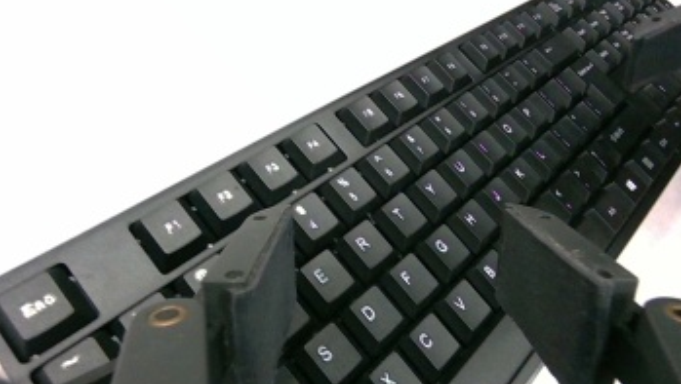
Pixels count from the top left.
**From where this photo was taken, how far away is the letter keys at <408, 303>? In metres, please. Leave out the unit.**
0.139

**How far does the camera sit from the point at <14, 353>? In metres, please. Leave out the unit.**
0.109

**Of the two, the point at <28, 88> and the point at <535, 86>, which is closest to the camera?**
point at <28, 88>

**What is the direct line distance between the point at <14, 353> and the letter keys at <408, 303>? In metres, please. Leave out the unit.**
0.109

